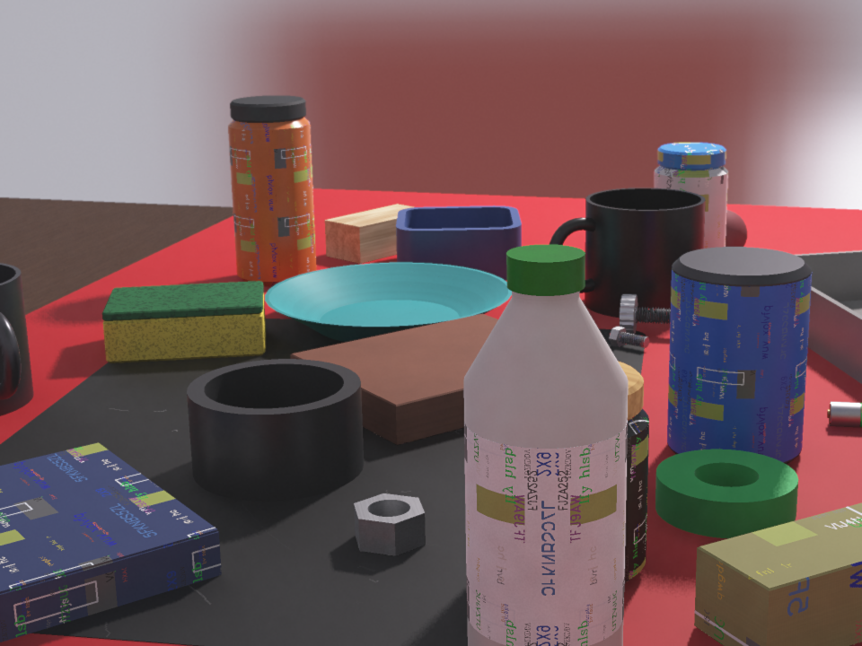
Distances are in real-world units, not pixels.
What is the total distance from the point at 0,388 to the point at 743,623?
0.480 metres

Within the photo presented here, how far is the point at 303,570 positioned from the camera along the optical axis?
652 millimetres

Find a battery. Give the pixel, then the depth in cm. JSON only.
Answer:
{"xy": [845, 414], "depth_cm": 81.2}

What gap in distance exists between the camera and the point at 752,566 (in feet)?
1.850

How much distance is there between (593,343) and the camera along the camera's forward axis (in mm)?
531

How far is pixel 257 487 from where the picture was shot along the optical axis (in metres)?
0.729

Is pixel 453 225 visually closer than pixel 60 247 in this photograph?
Yes

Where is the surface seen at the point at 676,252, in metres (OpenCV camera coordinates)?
(0.181, -0.052, 1.033)

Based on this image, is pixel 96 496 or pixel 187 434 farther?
pixel 187 434

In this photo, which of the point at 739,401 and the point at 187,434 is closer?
the point at 739,401

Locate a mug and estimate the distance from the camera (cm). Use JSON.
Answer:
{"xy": [635, 244], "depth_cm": 102.9}

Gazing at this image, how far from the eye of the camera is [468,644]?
0.578 m

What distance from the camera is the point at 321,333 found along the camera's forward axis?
1.009 metres

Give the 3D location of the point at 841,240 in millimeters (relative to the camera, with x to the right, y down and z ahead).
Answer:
(376, -76, 1282)

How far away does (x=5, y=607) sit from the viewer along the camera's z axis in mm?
590

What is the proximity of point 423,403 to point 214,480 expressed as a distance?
135 mm

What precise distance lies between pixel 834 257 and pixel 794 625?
555 mm

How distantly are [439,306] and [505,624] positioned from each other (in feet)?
1.781

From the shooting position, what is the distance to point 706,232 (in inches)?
45.28
